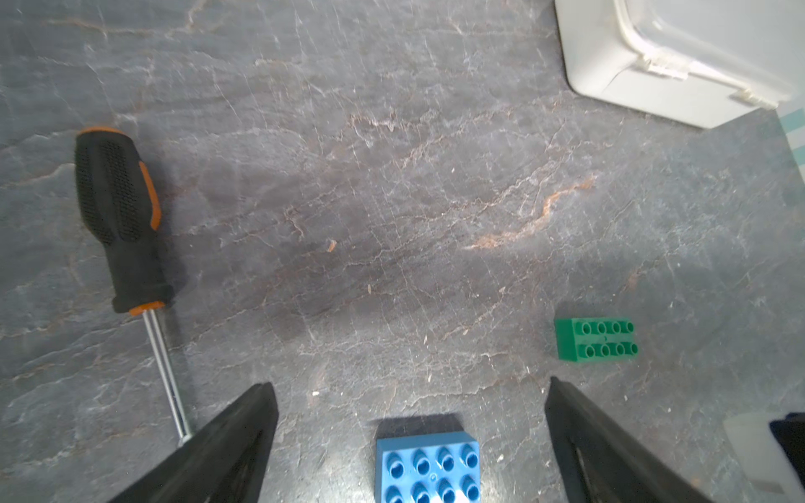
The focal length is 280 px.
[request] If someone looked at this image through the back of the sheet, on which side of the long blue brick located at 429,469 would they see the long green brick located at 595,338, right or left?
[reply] Left.
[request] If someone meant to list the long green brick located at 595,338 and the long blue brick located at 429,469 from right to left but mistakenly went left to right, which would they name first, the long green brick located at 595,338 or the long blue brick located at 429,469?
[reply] The long blue brick.
